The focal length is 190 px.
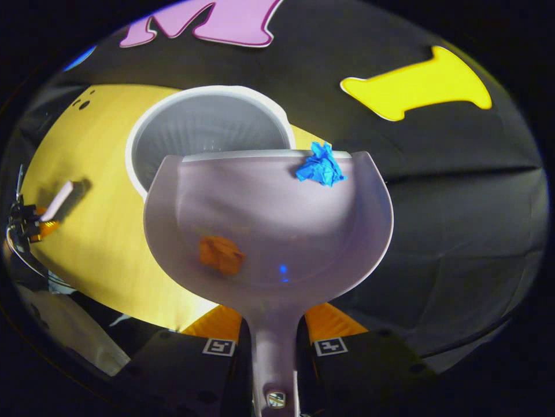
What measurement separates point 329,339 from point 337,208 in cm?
12.9

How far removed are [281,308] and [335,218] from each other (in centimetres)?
10.3

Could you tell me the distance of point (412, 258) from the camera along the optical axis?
47.8 cm

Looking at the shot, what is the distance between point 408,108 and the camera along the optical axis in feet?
0.79

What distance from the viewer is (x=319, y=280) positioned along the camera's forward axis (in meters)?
0.14

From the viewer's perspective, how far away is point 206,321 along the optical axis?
3.40 inches

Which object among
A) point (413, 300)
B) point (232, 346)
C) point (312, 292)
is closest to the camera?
point (232, 346)

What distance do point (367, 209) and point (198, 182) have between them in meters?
0.16

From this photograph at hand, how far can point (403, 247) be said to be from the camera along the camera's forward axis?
0.52 metres

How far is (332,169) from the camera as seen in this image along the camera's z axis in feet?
0.55

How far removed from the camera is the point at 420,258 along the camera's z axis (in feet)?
1.48

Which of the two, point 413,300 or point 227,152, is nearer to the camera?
point 227,152

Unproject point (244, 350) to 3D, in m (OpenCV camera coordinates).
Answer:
(-0.015, 0.077, 0.063)

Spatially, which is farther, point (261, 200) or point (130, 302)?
point (130, 302)

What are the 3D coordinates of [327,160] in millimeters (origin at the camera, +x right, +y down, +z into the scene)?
(47, -51, 163)

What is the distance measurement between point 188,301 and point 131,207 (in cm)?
26.6

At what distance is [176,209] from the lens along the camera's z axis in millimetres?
154
